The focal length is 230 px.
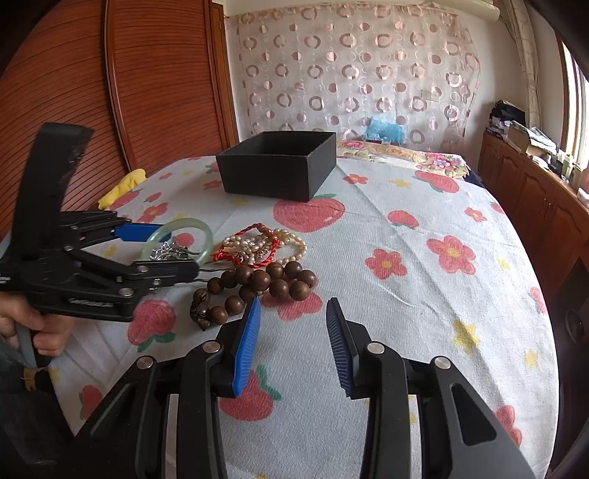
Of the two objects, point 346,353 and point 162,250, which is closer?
point 346,353

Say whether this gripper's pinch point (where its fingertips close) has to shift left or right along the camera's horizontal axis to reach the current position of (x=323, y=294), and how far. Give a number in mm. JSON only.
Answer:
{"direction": "right", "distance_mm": 20}

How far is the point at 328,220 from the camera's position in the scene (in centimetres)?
23.2

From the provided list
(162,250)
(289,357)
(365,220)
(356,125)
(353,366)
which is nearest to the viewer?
(353,366)

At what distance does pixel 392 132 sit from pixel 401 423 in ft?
7.00

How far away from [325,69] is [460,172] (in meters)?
1.46

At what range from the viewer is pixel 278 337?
13.9cm

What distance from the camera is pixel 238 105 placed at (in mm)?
2021

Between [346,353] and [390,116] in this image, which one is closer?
[346,353]

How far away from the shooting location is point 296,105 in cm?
187.2

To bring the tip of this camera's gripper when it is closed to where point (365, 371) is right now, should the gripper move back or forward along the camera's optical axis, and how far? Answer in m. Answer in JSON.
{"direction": "back", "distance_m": 0.063}

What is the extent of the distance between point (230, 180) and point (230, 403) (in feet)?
0.85

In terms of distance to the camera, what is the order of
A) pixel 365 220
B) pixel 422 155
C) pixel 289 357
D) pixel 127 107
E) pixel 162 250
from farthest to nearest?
pixel 422 155 → pixel 127 107 → pixel 365 220 → pixel 162 250 → pixel 289 357

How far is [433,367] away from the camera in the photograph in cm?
6.1

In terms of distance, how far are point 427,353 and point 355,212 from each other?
165 millimetres

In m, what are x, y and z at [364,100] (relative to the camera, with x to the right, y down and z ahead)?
(0.631, -1.326, 1.649)

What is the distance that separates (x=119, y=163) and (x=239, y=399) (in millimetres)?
1057

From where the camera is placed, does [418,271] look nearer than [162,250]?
Yes

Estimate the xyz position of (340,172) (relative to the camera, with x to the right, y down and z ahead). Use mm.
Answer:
(70, -114, 323)

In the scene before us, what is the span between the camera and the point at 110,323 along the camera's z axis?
0.15m

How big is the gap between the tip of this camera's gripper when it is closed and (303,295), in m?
0.02

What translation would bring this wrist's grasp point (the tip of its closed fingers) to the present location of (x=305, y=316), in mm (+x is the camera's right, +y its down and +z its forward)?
(7, 10, 20)

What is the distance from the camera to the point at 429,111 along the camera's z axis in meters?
1.45

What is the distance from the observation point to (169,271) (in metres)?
0.14

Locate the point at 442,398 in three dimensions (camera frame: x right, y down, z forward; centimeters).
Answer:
(4.5, 4.5, 4.6)

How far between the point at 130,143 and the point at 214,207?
851 mm

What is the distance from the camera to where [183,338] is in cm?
14.0
